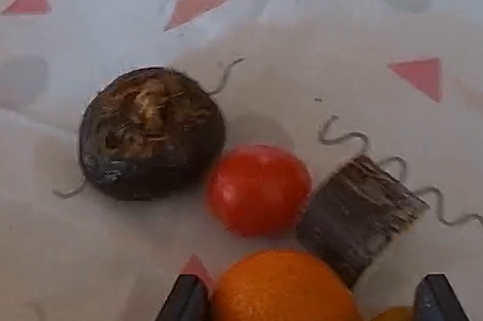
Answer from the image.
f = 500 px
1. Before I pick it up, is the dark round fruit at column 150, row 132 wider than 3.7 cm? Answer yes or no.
Yes.
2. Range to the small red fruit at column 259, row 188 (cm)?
14.3 cm.
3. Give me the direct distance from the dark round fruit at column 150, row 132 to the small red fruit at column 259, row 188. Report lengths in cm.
Close to 3.8 cm.
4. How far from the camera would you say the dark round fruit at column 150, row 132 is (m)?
The camera is 0.147 m from the dark round fruit at column 150, row 132.
